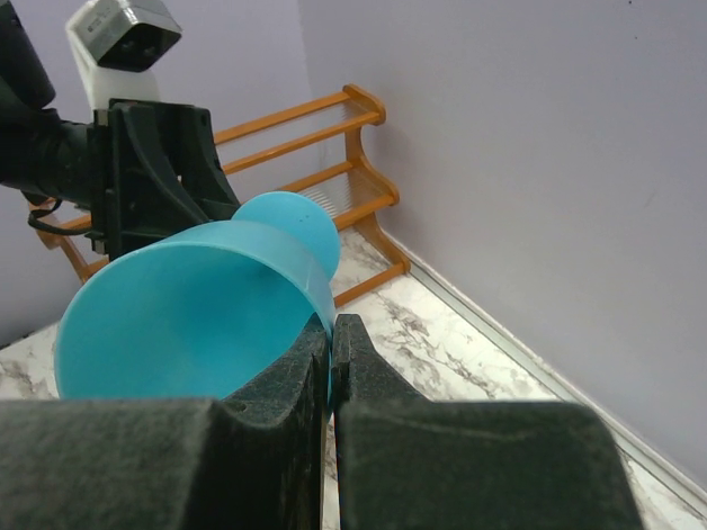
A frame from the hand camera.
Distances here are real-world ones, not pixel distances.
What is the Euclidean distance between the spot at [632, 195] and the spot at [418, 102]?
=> around 33.5cm
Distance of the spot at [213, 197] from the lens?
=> around 30.9cm
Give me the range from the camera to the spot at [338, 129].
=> around 65.5cm
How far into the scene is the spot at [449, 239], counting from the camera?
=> around 76.9cm
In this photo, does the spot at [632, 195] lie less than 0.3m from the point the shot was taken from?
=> nope
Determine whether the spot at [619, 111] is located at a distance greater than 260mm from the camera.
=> yep
